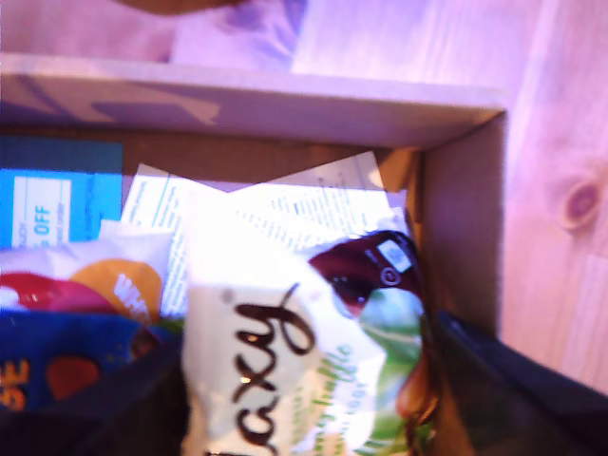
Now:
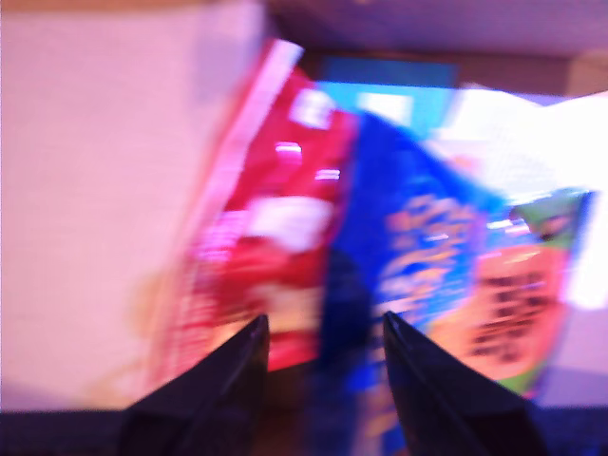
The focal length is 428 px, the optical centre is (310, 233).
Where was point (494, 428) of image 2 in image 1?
on the gripper
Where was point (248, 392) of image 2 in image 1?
on the gripper
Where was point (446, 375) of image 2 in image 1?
on the gripper
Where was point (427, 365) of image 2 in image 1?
on the gripper
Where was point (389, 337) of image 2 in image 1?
on the gripper
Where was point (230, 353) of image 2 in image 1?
on the gripper
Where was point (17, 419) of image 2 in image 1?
on the gripper
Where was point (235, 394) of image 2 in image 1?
on the gripper
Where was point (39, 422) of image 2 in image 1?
on the gripper
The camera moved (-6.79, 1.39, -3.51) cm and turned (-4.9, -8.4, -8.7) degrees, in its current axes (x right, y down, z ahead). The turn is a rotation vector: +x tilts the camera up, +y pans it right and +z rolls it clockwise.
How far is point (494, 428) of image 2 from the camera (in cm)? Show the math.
In image 1: it moves with the camera, so can't triangulate
Depth ~ 6.6 cm
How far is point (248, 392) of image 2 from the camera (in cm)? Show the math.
In image 1: it moves with the camera, so can't triangulate
Depth ~ 10.7 cm
